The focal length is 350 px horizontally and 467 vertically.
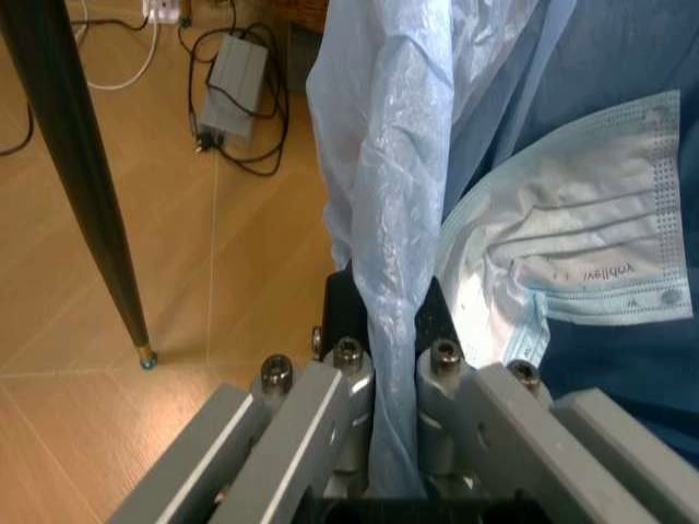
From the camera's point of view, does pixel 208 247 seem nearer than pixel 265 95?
Yes

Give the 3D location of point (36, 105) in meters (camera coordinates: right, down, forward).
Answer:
(-0.282, -0.106, 0.316)

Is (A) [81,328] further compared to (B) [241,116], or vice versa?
(B) [241,116]

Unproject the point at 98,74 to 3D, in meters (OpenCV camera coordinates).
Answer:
(-0.674, -0.378, 0.942)

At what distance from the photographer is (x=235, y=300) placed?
2.765ft

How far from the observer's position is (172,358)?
2.545 feet

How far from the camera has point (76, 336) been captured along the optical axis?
2.458ft

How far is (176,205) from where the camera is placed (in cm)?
88.1

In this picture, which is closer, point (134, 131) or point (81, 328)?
point (81, 328)

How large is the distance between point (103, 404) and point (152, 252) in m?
0.266

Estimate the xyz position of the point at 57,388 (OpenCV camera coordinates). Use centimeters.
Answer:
(-59.6, 19.2, 71.3)

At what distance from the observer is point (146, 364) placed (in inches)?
29.30

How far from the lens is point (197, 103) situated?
0.980 m

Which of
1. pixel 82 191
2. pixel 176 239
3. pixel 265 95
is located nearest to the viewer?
pixel 82 191

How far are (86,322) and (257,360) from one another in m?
0.370

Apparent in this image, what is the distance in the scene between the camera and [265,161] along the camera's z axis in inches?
38.27

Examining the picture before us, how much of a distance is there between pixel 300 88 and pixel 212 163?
0.307 meters

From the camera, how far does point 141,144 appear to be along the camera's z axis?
2.988 ft

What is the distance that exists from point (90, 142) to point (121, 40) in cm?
83.4

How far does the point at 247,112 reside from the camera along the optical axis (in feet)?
3.130

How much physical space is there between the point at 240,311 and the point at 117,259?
370 mm

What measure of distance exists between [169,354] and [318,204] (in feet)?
1.488

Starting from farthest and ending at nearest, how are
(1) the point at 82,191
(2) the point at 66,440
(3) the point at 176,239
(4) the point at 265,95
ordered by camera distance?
(4) the point at 265,95, (3) the point at 176,239, (2) the point at 66,440, (1) the point at 82,191
